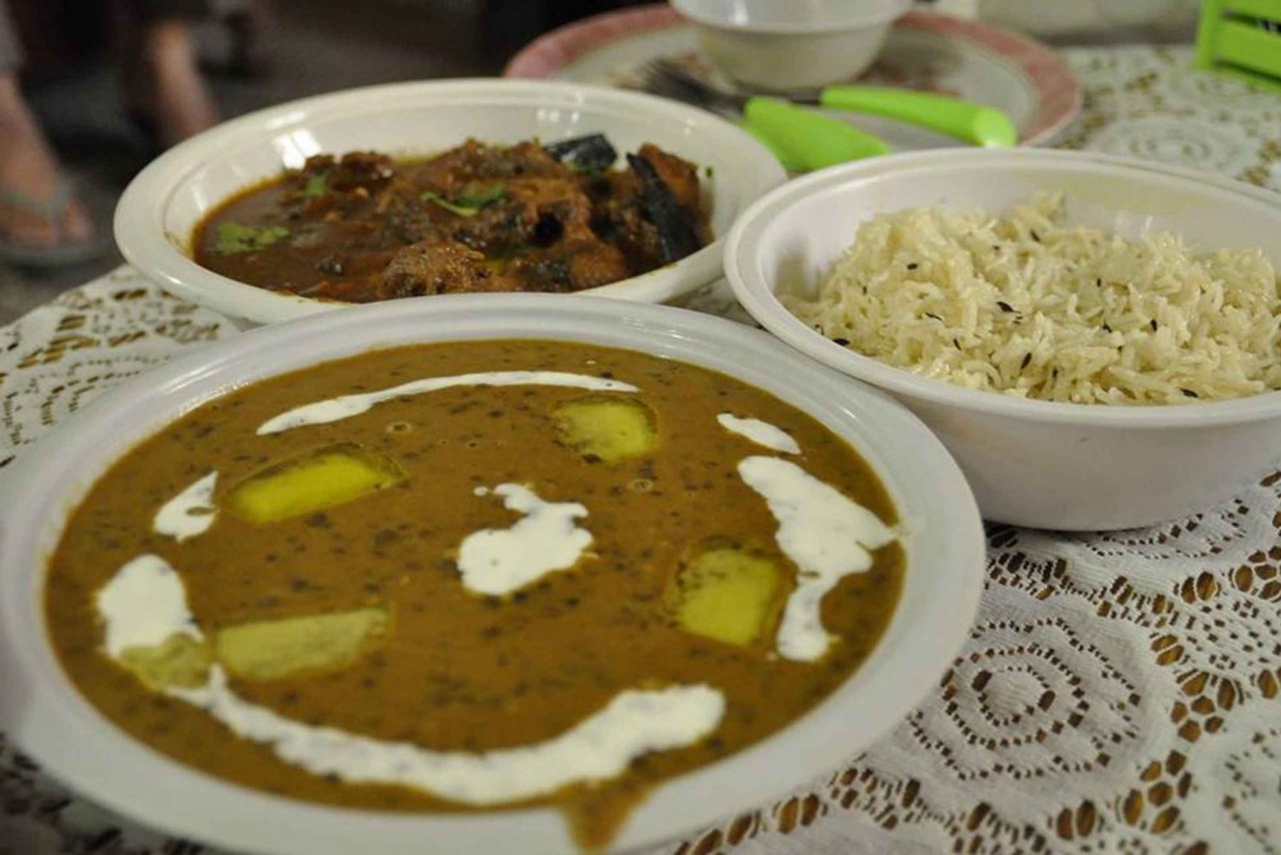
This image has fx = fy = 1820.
How far away does pixel (295, 357) sit from the point where this was shot?
=> 20.4 inches
Where along the depth axis is the white curry bowl at pixel (423, 136), counting from the camera?
=> 26.9 inches
For this image, is the camera closer to the metal fork at pixel (845, 100) or not, when compared with pixel (927, 467)? Answer yes or no.
=> No
Depth to pixel (1065, 589), please.
=> 19.2 inches
What is the depth value of pixel (172, 470)?
=> 19.0 inches
